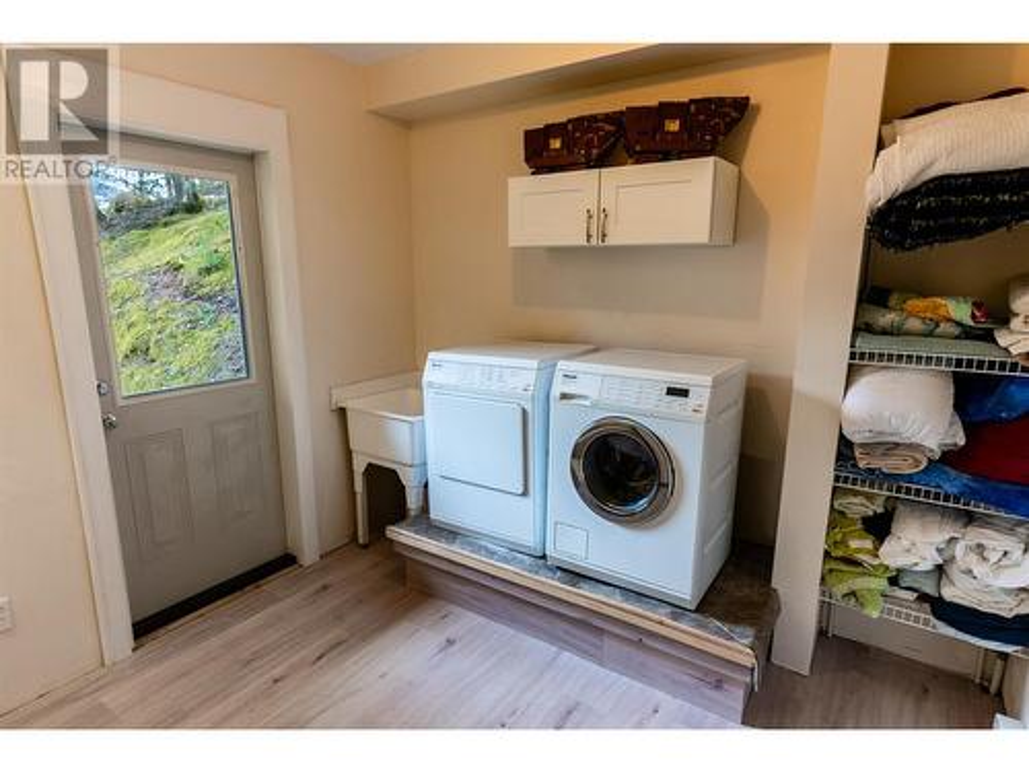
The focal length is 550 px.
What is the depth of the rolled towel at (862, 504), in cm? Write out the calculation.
Edge pixels: (832, 500), (885, 508)
True span ≈ 18.8 cm
Span in pixels = √((885 - 832)² + (508 - 500)²) = 54 px
Distance = focal length · true span / span in pixels = 550 · 18.8 / 54 = 191.5 cm
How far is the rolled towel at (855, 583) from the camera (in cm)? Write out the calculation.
Edge pixels: (821, 576), (887, 595)
True span ≈ 23.5 cm
Span in pixels = √((887 - 821)² + (595 - 576)²) = 69 px
Distance = focal length · true span / span in pixels = 550 · 23.5 / 69 = 187.3 cm
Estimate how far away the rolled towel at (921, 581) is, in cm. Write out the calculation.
Edge pixels: (896, 583), (940, 583)
True span ≈ 14.3 cm
Span in pixels = 940 - 896 = 44 px
Distance = focal length · true span / span in pixels = 550 · 14.3 / 44 = 178.8 cm
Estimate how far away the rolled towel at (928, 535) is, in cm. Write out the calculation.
Edge pixels: (880, 559), (967, 516)
True span ≈ 31.5 cm
Span in pixels = √((967 - 880)² + (559 - 516)²) = 97 px
Distance = focal length · true span / span in pixels = 550 · 31.5 / 97 = 178.6 cm
